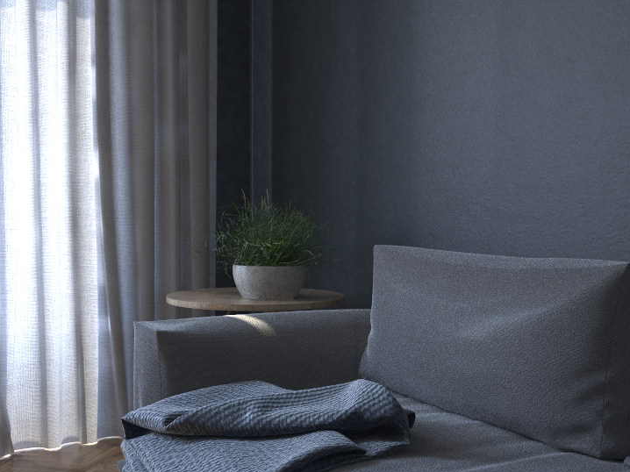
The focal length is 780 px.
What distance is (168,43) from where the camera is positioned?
309 centimetres

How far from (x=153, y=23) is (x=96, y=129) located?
1.53 ft

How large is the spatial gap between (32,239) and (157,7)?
1.01m

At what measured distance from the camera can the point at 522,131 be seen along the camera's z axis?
6.83 ft

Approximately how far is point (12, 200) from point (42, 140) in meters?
0.24

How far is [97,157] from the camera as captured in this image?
301 centimetres

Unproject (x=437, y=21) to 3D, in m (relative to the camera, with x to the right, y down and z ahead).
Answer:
(0.37, -0.65, 2.40)

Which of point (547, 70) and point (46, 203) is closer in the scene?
point (547, 70)

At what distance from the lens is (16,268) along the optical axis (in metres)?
2.84

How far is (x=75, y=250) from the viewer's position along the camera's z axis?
9.71 ft

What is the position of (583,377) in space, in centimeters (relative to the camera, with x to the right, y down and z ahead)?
(52, 27, 147)

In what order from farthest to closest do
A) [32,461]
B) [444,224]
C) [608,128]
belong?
[32,461], [444,224], [608,128]

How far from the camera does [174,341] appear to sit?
76.6 inches

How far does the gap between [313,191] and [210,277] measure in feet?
1.91

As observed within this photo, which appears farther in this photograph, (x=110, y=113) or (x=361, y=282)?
(x=110, y=113)

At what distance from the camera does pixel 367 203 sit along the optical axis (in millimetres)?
2727

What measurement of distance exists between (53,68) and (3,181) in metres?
0.44

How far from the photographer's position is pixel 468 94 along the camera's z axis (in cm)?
227

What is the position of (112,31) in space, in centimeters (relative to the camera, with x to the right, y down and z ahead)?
(-75, -76, 300)

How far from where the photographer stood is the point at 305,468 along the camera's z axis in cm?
139

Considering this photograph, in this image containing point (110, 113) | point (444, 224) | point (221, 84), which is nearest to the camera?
point (444, 224)

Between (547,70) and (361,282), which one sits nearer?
(547,70)

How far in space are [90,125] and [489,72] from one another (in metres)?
1.52
